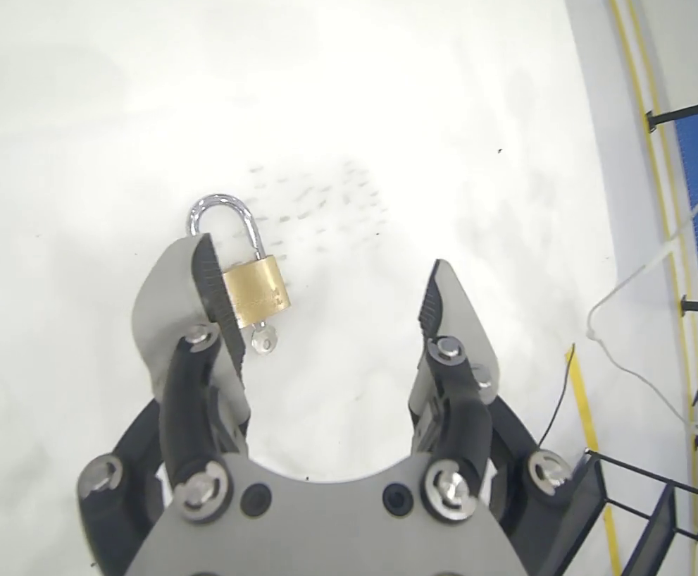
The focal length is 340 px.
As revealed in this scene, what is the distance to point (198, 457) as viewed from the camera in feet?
0.210

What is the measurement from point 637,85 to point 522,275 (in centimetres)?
288.4

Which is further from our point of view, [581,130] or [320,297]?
[581,130]

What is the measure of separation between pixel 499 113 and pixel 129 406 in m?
0.378

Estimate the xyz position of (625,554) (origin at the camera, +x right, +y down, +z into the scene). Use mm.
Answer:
(2024, 1957, 2415)

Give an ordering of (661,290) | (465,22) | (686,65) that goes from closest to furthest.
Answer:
(465,22) < (686,65) < (661,290)

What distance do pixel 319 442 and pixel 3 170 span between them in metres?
0.232

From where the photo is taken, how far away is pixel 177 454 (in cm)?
6.5

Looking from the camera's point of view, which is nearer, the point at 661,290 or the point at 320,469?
the point at 320,469

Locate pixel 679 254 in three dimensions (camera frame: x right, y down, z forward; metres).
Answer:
(2.663, -0.258, 2.635)

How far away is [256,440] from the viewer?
0.210 meters

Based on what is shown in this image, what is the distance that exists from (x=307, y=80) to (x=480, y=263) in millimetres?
216

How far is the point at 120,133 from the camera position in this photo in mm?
156

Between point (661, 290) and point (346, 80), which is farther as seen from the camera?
point (661, 290)

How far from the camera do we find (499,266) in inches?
13.09

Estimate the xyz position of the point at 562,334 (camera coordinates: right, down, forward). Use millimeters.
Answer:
(257, 56, 412)

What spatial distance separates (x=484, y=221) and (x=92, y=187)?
0.301m

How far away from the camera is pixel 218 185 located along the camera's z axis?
0.184 m

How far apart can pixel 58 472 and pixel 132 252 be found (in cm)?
11.3

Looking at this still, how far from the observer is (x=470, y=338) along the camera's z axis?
0.334 feet

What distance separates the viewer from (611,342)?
2034 mm

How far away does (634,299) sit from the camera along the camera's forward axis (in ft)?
7.239

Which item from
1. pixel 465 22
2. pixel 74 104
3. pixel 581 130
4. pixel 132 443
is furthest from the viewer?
pixel 581 130
